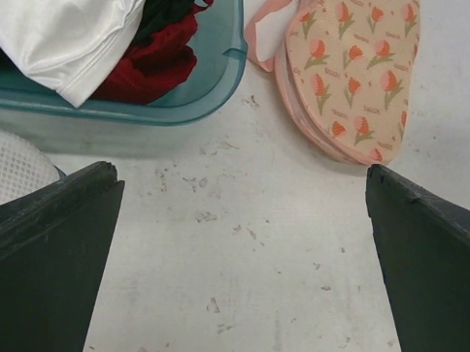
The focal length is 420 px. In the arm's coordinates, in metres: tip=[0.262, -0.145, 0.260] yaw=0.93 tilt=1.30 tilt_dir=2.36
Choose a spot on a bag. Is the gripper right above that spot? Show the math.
Bag: pixel (344, 58)
Going straight down, the gripper lands at: (117, 239)
Error right in the image ≈ 0.228 m
Error up in the image ≈ 0.220 m
Image right, in the arm's axes = (cos(yaw), sin(yaw)) = (cos(0.93), sin(0.93)) = (0.598, 0.802)
Image up, in the arm's axes = (-sin(yaw), cos(yaw)) = (-0.802, 0.598)
Move = error right * image right + error up * image up = 0.228 * (0.598, 0.802) + 0.220 * (-0.802, 0.598) = (-0.040, 0.314) m
New position = tip + move = (0.262, -0.145) + (-0.040, 0.314) = (0.222, 0.169) m
Distance to move = sqrt((-0.040)^2 + 0.314^2) = 0.317 m
Lined up (within 0.02 m)? 0.317 >= 0.02, so no
